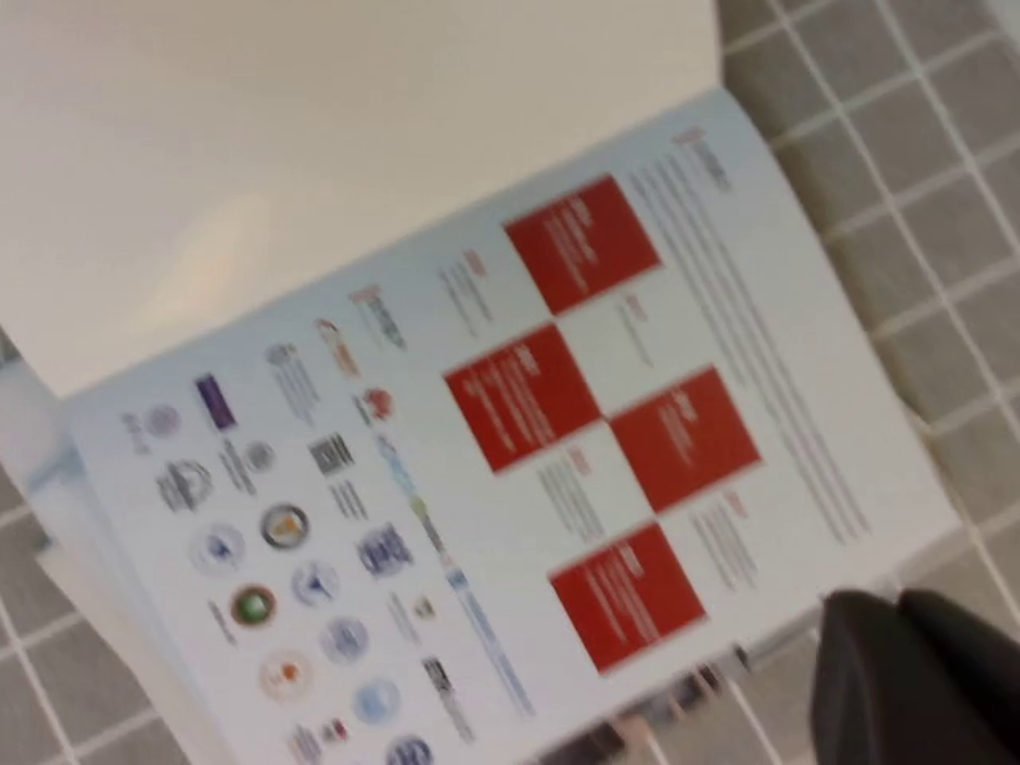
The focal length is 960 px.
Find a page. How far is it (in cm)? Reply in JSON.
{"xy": [561, 447], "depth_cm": 37.6}
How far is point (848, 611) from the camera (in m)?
0.109
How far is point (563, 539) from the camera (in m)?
0.374
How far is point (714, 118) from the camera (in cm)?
39.5
